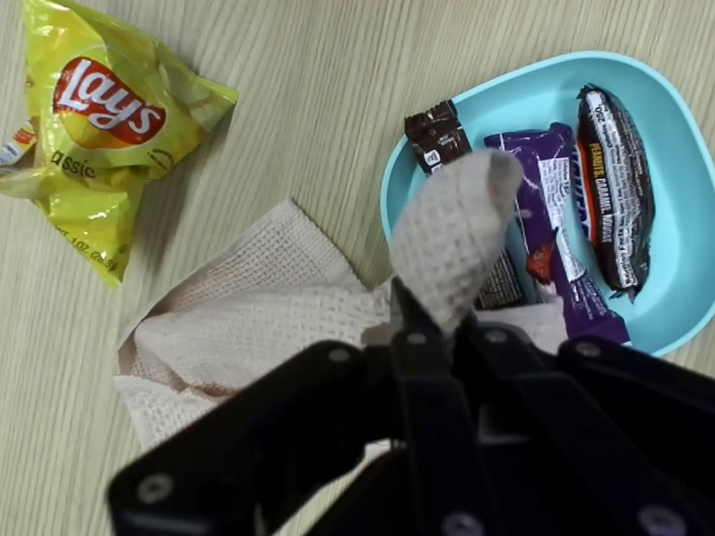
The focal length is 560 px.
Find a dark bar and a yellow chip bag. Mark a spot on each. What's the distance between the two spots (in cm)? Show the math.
Dark bar: at (617, 192), depth ≈ 32.8 cm
Yellow chip bag: at (89, 140), depth ≈ 30.3 cm
Difference in the image plane ≈ 30.0 cm
Depth difference = 32.8 - 30.3 = 2.5 cm
Distance = √(difference in the image plane² + depth difference²) = √(30.0² + 2.5²) = 30.1 cm
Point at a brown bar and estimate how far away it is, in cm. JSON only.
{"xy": [437, 136], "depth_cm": 32.3}
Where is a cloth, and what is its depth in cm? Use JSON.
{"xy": [456, 230], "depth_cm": 14.8}
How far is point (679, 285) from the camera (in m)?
0.349
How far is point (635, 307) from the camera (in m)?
0.355
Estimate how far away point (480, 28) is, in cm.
35.3
